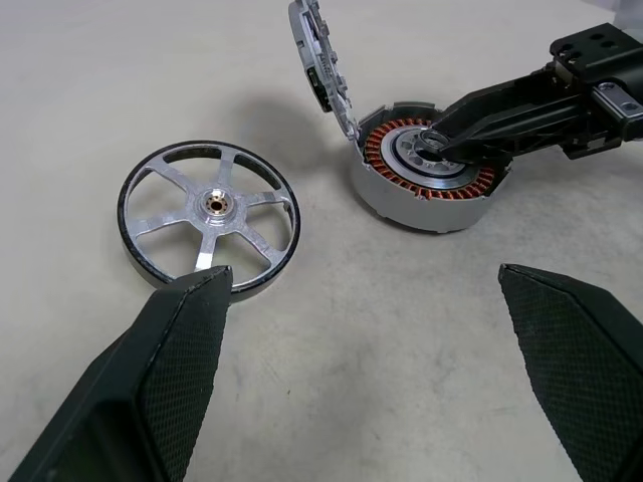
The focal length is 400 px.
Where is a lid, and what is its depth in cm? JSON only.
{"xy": [317, 55], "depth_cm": 17.0}
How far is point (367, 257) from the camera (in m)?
0.201
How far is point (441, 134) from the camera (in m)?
0.220
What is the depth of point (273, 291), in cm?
18.3
